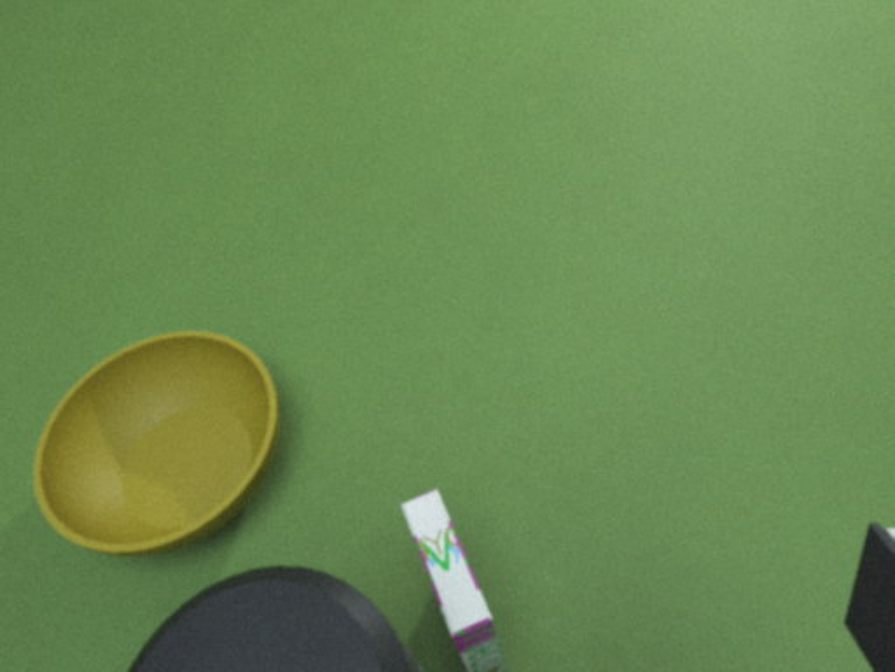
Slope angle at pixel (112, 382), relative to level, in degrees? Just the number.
71
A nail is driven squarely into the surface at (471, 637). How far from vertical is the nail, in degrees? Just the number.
89
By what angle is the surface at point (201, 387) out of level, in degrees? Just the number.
46
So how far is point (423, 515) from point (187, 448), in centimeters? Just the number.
14.5
